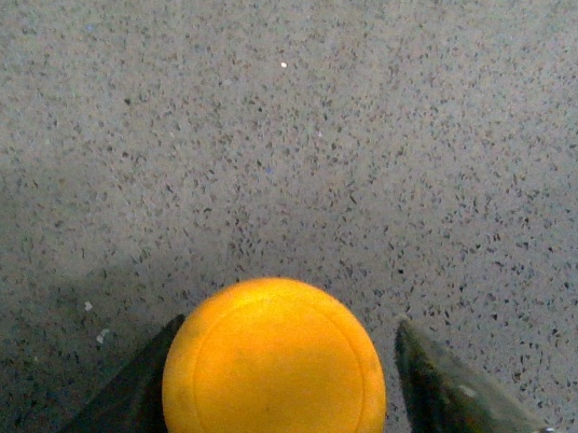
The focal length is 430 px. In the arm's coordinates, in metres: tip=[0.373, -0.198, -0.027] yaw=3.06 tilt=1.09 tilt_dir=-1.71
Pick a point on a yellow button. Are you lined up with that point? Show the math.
Yellow button: at (274, 386)
Going straight down, the gripper lands at: (289, 331)
Offset right in the picture ≈ -0.008 m
Offset up in the picture ≈ -0.018 m
Picture right, in the arm's axes = (cos(yaw), sin(yaw)) = (cos(3.06), sin(3.06)) = (-0.997, 0.082)
Picture up, in the arm's axes = (-sin(yaw), cos(yaw)) = (-0.082, -0.997)
Move = offset right · picture right + offset up · picture up = -0.008 · (-0.997, 0.082) + (-0.018) · (-0.082, -0.997) = (0.009, 0.017) m
New position = tip + move = (0.373, -0.198) + (0.009, 0.017) = (0.382, -0.181) m
Length of the move = √(0.009² + 0.017²) = 0.019 m
Lined up (within 0.02 m)? 0.019 < 0.02, so yes
